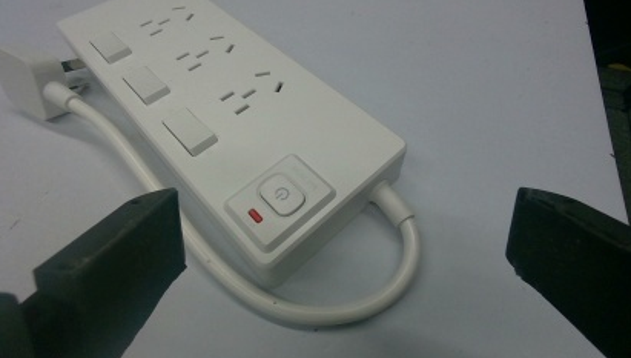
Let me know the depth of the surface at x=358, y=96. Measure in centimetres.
20.4 centimeters.
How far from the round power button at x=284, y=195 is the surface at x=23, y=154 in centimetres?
15.7 centimeters.
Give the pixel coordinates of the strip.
x=241, y=109
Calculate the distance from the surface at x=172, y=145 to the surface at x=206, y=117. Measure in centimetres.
2.1 centimeters.
